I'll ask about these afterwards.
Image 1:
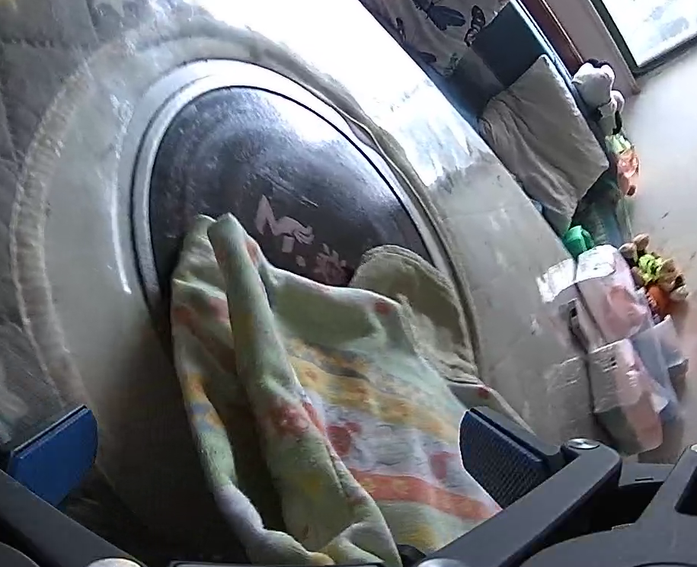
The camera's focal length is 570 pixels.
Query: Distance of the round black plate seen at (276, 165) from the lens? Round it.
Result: 0.3 metres.
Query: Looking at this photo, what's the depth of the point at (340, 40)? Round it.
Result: 0.4 metres.
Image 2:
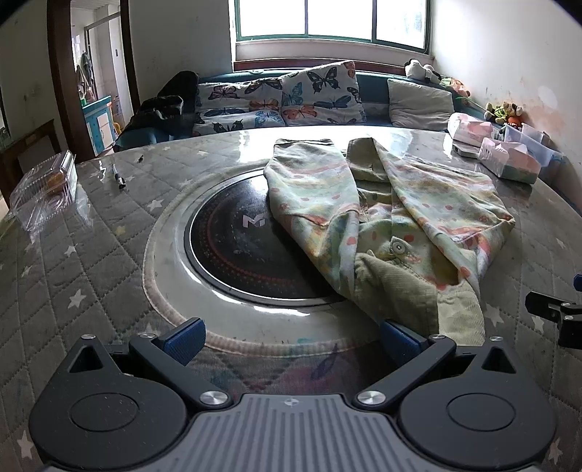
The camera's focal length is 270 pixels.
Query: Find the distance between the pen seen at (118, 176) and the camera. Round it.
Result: 0.4 metres.
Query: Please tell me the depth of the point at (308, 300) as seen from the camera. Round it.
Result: 0.2 metres.
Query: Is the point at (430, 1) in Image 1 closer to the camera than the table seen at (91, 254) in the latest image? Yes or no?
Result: No.
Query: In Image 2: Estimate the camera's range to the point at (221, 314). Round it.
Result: 0.2 metres.
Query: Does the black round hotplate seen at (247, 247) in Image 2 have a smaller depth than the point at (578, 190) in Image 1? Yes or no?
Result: Yes.
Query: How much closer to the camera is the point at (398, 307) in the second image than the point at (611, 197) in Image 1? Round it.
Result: 2.2 metres.
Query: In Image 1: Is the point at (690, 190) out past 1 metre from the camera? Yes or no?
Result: Yes.
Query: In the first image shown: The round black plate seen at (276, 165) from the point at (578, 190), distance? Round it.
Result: 2.2 metres.
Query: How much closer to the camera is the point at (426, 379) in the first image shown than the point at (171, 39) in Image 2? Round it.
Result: 1.1 metres.
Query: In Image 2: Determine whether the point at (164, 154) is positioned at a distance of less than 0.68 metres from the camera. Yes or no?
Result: Yes.
